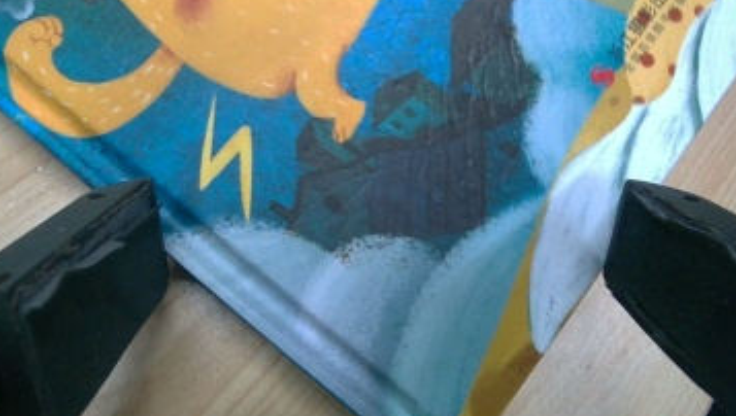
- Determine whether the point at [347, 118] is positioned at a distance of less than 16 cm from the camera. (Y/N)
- Y
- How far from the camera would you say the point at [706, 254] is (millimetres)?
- 69 mm
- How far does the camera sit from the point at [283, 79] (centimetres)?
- 9.7 cm
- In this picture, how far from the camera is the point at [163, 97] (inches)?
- 3.6 in
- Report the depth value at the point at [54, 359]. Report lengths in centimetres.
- 5.3 cm
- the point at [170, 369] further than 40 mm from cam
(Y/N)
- Y
